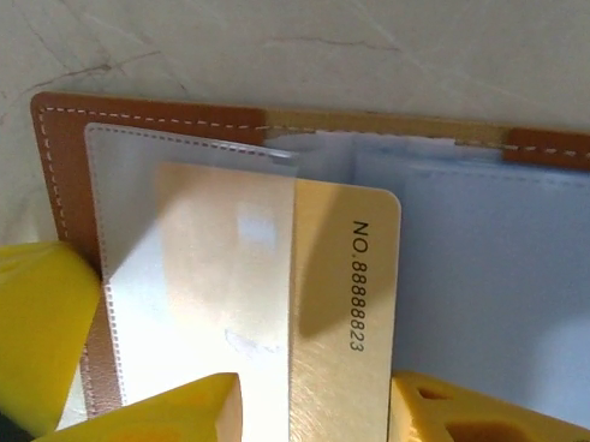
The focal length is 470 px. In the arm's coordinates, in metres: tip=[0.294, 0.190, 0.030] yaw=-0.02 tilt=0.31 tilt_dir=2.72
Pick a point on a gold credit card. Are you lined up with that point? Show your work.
Gold credit card: at (345, 315)
Where the gripper would land: (323, 368)
Offset right in the picture ~ 0.005 m
Offset up in the picture ~ 0.014 m
Picture right, in the arm's axes = (cos(yaw), sin(yaw)) = (cos(-0.02), sin(-0.02)) = (1.000, -0.020)
Picture up, in the arm's axes = (-sin(yaw), cos(yaw)) = (0.020, 1.000)
Move = offset right * picture right + offset up * picture up = 0.005 * (1.000, -0.020) + 0.014 * (0.020, 1.000) = (0.005, 0.014) m
New position = tip + move = (0.294, 0.190) + (0.005, 0.014) = (0.299, 0.204) m
Length of the move = sqrt(0.005**2 + 0.014**2) = 0.015 m
Lined up (within 0.02 m)? 0.015 < 0.02, so yes
